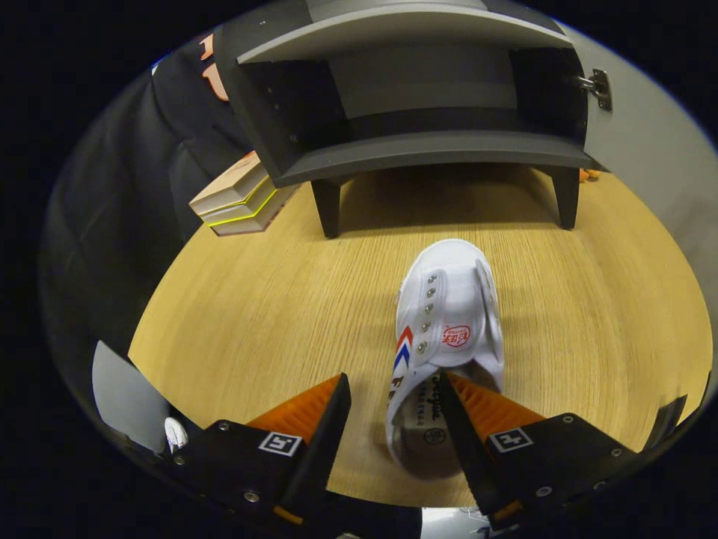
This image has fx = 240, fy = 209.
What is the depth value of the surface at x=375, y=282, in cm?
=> It's roughly 25.2 cm from the lens.
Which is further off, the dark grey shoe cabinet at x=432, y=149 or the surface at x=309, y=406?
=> The dark grey shoe cabinet at x=432, y=149 sits farther back.
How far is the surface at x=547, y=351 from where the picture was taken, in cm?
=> 15.5 cm.
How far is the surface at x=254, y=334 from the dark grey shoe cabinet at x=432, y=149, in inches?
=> Estimated: 11.2 in.
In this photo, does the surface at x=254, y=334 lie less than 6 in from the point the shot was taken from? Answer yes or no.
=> No
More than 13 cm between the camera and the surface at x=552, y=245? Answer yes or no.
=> Yes
